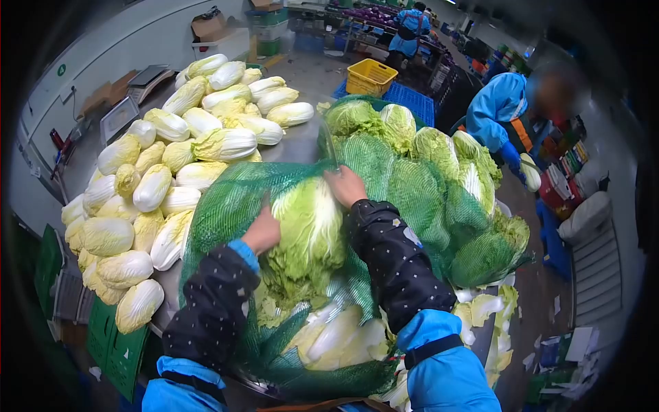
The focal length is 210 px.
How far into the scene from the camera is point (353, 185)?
15.57 inches

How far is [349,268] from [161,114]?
78.2 centimetres

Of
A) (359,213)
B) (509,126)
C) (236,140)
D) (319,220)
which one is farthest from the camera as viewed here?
(509,126)

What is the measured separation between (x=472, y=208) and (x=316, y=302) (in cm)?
45.0

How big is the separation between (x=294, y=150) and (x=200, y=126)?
37.0 cm

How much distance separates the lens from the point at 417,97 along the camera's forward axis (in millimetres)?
2611

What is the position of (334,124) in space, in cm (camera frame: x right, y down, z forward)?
(0.8, -21.4, 56.0)

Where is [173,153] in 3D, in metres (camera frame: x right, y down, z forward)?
(-0.488, -0.147, 0.505)

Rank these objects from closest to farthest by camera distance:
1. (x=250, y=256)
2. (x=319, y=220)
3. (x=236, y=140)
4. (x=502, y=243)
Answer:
(x=250, y=256) → (x=319, y=220) → (x=502, y=243) → (x=236, y=140)

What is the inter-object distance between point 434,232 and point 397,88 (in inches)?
110.08

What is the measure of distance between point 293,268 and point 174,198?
44.0 centimetres

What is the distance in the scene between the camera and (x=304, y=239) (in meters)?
0.361

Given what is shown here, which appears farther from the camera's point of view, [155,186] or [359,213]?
[155,186]

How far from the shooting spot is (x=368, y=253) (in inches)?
13.11

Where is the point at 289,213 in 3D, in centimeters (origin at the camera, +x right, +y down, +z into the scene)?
(-7.6, 2.2, 37.7)

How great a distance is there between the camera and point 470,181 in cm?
48.8

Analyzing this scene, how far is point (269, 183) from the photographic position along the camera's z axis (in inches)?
16.65

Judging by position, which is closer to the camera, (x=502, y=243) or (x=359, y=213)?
(x=359, y=213)

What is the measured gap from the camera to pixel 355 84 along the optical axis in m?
2.035

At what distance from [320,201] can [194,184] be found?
1.411ft

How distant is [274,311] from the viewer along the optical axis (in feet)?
1.425

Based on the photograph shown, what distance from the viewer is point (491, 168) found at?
0.607 meters
